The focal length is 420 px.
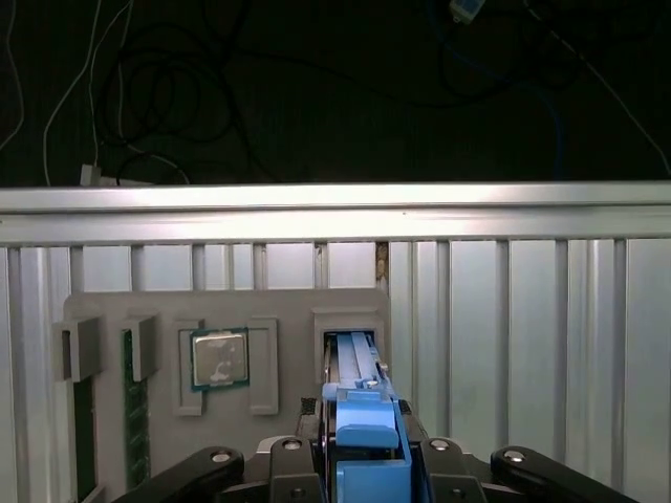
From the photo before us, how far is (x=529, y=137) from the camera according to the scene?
3.648ft

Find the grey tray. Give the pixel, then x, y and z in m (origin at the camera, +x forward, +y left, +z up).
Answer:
(105, 314), at (0.258, 0.144, -0.036)

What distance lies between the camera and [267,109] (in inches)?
42.75

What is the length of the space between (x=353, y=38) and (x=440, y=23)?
23.5 cm

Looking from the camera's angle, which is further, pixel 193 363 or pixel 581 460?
pixel 581 460

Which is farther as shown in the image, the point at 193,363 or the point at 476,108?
the point at 476,108

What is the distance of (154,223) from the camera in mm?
269

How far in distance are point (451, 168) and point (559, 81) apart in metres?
0.377

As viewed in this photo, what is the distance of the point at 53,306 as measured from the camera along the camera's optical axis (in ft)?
0.882

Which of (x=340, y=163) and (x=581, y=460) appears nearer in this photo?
(x=581, y=460)

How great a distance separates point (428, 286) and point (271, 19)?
105.3cm

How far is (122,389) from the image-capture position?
241 mm

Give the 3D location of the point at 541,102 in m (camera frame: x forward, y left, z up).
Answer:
(1.108, -0.555, 0.418)

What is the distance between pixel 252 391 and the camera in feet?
0.841

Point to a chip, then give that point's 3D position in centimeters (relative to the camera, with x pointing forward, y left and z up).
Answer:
(219, 359), at (25.5, 7.1, -6.3)

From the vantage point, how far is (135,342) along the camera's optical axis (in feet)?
0.788

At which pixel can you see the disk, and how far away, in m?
(358, 368), 0.176 m

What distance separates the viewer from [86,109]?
1086mm

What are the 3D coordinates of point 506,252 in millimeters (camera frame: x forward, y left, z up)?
(275, -114, 3)

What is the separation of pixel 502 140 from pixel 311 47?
0.565 metres
